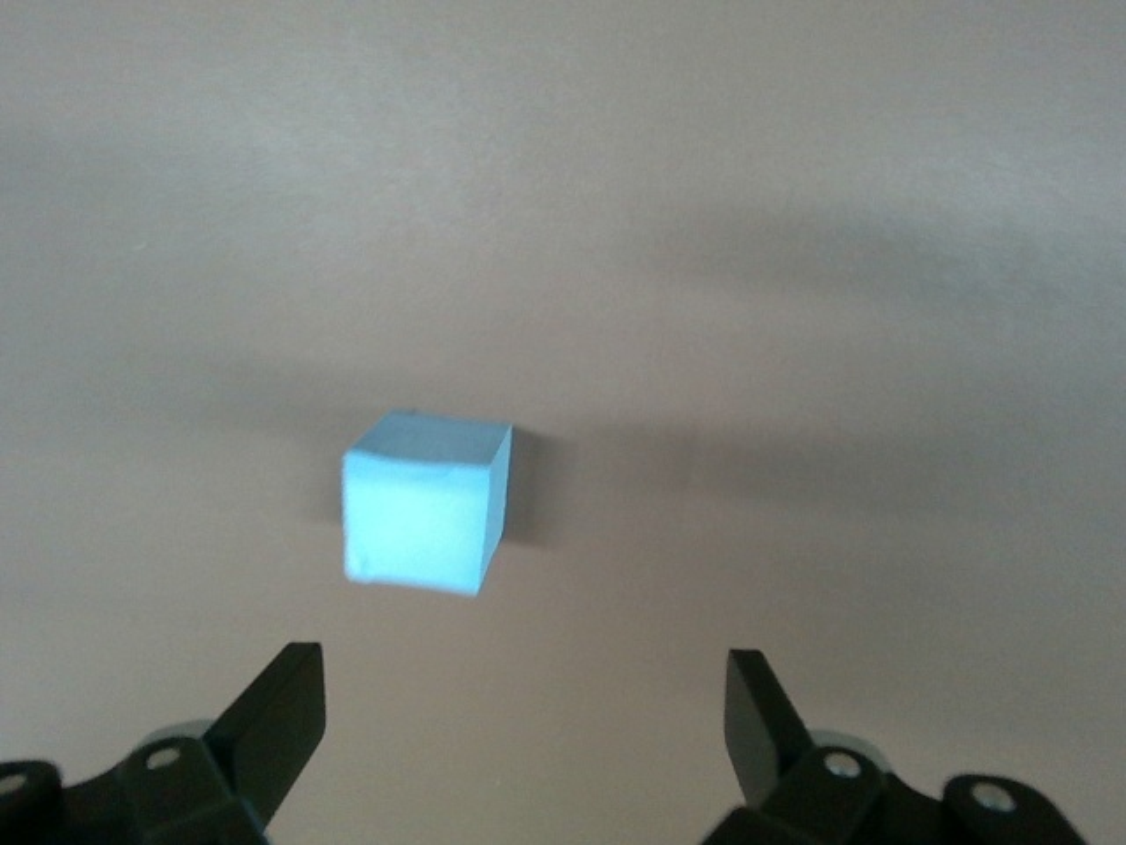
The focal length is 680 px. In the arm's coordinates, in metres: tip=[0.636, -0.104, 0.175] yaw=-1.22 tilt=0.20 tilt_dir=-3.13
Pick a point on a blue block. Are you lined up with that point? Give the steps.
Blue block: at (424, 476)
Going straight down, the gripper lands at: (570, 460)
Error right in the image ≈ -0.055 m
Error up in the image ≈ 0.012 m, ignoring height (the point only appears below the landing spot because of the viewpoint)
Image right, in the arm's axes = (cos(yaw), sin(yaw)) = (cos(-1.22), sin(-1.22)) = (0.344, -0.939)
Image up, in the arm's axes = (-sin(yaw), cos(yaw)) = (0.939, 0.344)
Move = error right × image right + error up × image up = -0.055 × (0.344, -0.939) + 0.012 × (0.939, 0.344) = (-0.008, 0.056) m
Target = tip + move = (0.636, -0.104) + (-0.008, 0.056) = (0.628, -0.048) m
Distance to move = √((-0.008)² + 0.056²) = 0.057 m
Lined up (within 0.02 m)? 0.057 ≥ 0.02, so no
